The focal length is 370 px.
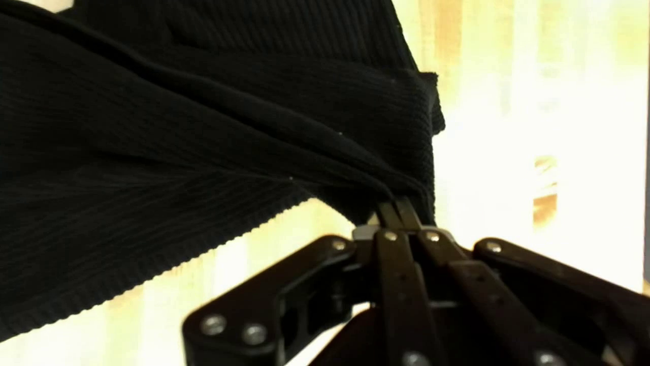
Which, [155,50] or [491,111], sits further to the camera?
[491,111]

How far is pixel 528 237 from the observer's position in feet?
1.146

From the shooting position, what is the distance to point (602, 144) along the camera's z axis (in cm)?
37.1

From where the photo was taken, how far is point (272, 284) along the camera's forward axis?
0.099 metres

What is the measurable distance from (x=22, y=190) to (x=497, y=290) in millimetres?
279

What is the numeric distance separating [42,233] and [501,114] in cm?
37.9

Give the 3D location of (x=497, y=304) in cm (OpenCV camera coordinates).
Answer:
(4.1, 2.9, 8.8)

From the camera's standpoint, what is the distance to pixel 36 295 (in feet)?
0.837

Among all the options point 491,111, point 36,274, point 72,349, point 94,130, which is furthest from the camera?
point 491,111

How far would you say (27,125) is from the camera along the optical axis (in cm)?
23.2

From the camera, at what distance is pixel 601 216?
37.1 cm

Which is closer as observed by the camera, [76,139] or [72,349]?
[76,139]

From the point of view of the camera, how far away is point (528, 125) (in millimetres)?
353

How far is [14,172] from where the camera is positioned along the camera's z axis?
0.239 m

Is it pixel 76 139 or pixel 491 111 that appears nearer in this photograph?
pixel 76 139

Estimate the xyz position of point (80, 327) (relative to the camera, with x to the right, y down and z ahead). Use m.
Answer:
(-0.189, 0.112, 0.289)

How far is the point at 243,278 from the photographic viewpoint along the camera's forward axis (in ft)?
1.024

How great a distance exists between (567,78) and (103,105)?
1.301ft

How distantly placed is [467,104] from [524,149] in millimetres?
71

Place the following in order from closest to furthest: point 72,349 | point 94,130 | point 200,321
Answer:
point 200,321 → point 94,130 → point 72,349

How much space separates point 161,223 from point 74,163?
64mm

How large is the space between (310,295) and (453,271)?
0.132 ft

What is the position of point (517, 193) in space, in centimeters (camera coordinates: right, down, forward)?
(18.0, 1.0, 34.9)
